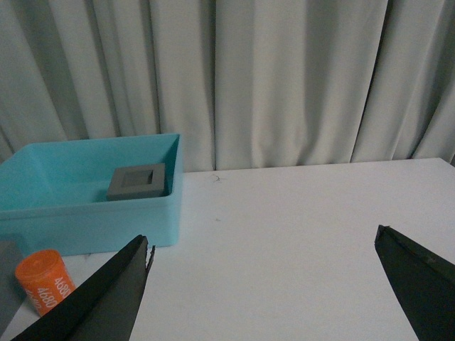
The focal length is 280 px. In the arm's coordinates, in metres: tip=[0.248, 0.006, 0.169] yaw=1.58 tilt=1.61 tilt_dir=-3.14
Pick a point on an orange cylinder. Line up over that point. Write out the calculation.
Orange cylinder: at (45, 280)
Spot straight below the gripper: below the picture
Error right in the picture ≈ -0.222 m
Error up in the picture ≈ 0.148 m
Picture right, in the arm's axes = (cos(yaw), sin(yaw)) = (cos(1.58), sin(1.58)) = (-0.009, 1.000)
Picture up, in the arm's axes = (-sin(yaw), cos(yaw)) = (-1.000, -0.009)
Move = error right · picture right + error up · picture up = -0.222 · (-0.009, 1.000) + 0.148 · (-1.000, -0.009) = (-0.146, -0.223) m
Target = tip + move = (0.248, 0.006) + (-0.146, -0.223) = (0.102, -0.217) m
Length of the move = √((-0.146)² + (-0.223)²) = 0.267 m
Lined up before moving (within 0.02 m)? 0.267 ≥ 0.02, so no
